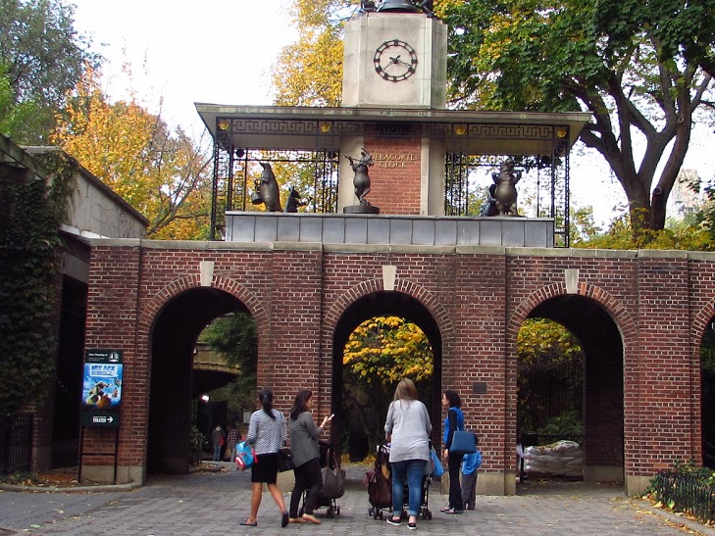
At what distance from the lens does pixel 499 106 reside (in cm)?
2627

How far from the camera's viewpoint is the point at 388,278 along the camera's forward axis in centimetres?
1947

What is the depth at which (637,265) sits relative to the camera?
1932 centimetres

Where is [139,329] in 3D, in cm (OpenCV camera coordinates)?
(-375, 106, 1931)

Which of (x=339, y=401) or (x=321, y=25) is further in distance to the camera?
(x=321, y=25)

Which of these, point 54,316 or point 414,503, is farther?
point 54,316

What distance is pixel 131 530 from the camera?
41.2 ft

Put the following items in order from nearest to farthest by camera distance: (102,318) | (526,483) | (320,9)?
(102,318) < (526,483) < (320,9)

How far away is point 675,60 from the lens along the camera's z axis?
29149mm

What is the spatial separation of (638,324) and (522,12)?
34.8ft

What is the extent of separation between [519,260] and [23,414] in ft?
29.6

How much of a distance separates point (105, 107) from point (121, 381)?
21.7m

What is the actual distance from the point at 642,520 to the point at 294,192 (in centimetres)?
993

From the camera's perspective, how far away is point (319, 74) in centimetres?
3259

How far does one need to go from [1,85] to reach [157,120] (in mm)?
5779

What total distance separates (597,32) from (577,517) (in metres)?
10.9

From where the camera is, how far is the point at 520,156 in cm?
2287

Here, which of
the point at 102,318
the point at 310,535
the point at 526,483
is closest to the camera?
the point at 310,535

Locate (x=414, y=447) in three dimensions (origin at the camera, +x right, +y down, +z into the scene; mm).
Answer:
(668, 2089, 12935)

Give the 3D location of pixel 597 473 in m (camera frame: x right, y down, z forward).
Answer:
(4.84, 4.14, 22.21)

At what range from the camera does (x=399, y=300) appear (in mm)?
21165

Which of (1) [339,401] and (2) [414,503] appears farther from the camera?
(1) [339,401]

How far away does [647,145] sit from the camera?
30.7 metres
